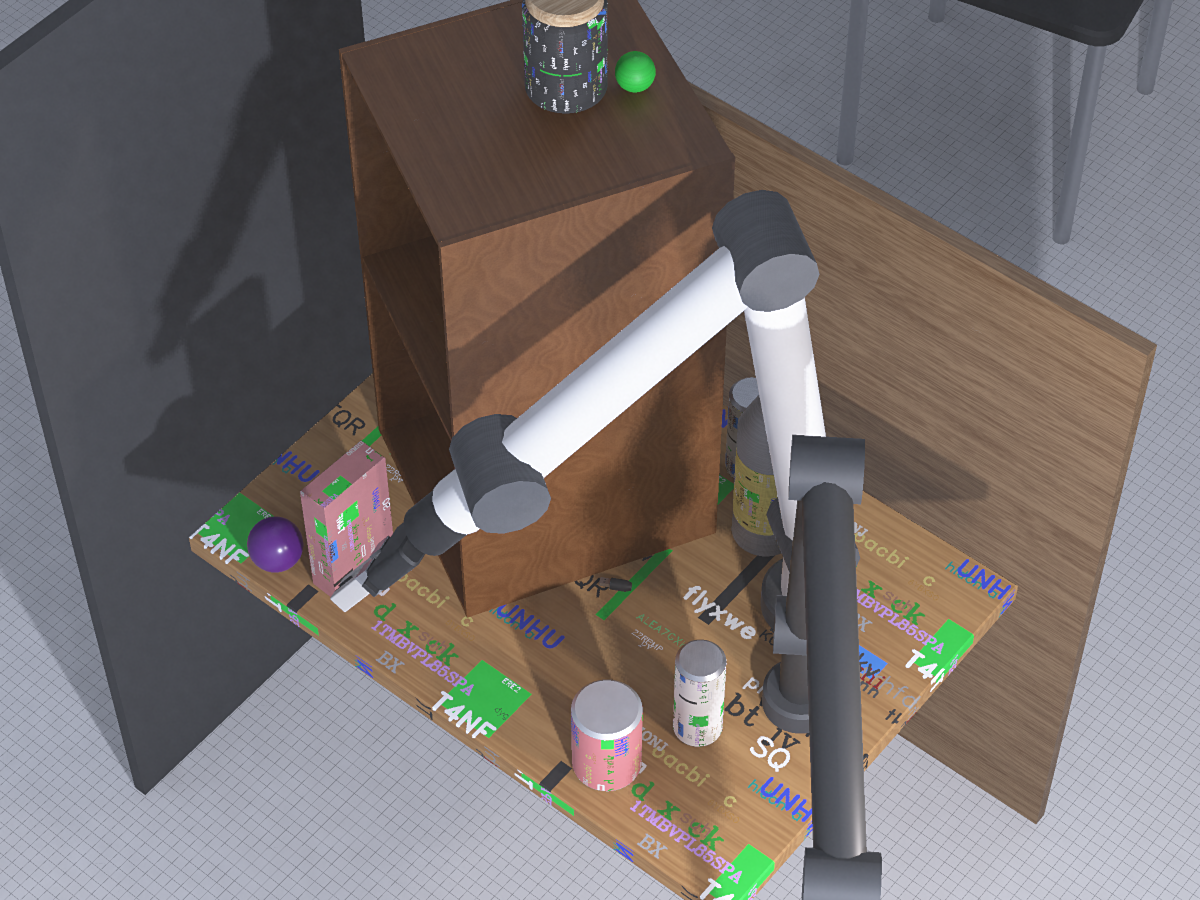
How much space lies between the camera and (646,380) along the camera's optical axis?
259.3 centimetres

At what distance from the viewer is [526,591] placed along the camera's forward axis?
10.112 feet

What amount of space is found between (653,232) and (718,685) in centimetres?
49.7

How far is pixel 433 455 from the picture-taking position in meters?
3.207

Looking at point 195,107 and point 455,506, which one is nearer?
point 455,506

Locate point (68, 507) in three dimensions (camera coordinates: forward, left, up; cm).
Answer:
(330.6, 63.3, -6.8)

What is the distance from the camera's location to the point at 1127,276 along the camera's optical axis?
4400 mm

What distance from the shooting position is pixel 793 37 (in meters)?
4.738

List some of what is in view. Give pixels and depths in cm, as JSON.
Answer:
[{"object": "ball", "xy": [635, 71], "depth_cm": 269.1}]

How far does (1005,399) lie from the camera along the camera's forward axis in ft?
10.562

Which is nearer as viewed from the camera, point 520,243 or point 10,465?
point 520,243

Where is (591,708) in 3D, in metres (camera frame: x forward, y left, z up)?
(2.870, 0.009, -0.267)

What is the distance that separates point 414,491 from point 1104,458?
2.588ft

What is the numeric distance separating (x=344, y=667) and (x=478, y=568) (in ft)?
3.215

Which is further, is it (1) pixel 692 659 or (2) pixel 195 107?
(2) pixel 195 107

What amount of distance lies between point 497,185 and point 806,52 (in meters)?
2.160

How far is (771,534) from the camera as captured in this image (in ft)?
10.146

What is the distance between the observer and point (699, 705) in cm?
290.2
